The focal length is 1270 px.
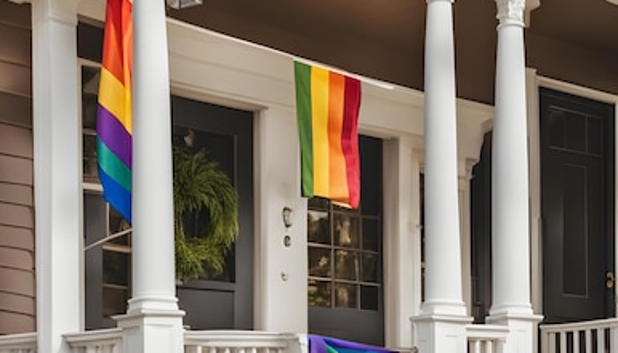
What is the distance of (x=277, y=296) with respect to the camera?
786cm

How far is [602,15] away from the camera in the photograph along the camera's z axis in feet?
29.9

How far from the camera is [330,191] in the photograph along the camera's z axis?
6.29 metres

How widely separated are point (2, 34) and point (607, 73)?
5.04 metres

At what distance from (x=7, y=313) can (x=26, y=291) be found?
0.52 ft

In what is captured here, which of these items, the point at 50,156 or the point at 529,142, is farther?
the point at 529,142

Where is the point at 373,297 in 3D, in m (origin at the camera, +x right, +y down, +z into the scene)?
(0.44, 0.83, 8.64)

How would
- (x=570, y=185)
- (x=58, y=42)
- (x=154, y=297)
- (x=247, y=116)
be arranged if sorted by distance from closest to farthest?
(x=154, y=297), (x=58, y=42), (x=247, y=116), (x=570, y=185)

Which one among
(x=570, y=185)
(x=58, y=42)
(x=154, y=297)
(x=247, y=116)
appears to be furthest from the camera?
(x=570, y=185)

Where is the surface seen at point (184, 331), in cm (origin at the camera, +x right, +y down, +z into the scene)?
(-56, 70, 573)

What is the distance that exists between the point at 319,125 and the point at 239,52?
66.7 inches

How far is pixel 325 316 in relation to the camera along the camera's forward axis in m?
8.34

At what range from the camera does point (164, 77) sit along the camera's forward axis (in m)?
5.51

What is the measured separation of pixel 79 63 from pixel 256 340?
2140 millimetres

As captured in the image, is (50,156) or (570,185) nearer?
(50,156)

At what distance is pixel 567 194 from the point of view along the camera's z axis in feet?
31.6

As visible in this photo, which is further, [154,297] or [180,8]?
[180,8]

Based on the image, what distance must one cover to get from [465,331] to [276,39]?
2.83 metres

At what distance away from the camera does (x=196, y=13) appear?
7.80m

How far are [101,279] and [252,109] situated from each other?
151 centimetres

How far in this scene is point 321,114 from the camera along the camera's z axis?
20.7 ft

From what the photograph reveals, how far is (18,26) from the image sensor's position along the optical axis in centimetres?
717

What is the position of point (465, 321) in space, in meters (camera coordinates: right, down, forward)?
(0.75, 0.70, 6.10)
